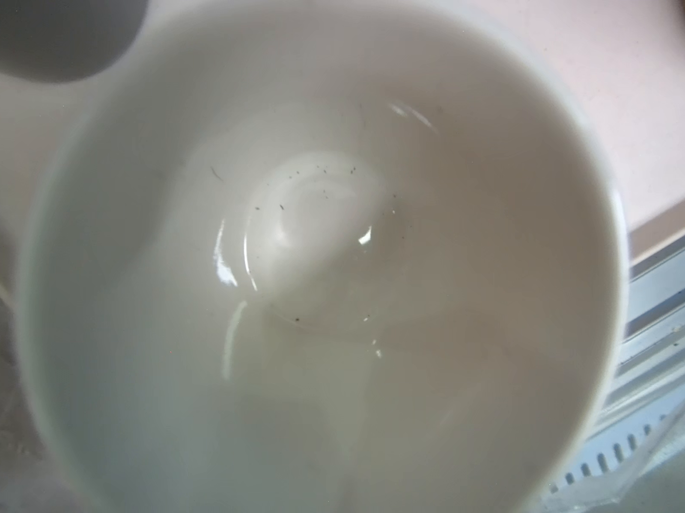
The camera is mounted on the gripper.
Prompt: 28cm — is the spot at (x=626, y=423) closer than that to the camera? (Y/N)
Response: Y

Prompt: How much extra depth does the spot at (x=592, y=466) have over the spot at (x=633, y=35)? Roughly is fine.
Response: 5cm

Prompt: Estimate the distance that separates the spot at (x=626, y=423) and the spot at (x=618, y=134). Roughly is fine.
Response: 15cm

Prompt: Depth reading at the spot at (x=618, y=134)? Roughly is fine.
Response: 13cm

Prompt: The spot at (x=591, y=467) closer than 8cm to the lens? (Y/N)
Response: N

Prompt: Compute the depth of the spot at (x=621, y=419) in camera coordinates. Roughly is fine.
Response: 16cm

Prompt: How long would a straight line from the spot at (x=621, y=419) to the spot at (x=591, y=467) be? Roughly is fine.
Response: 3cm

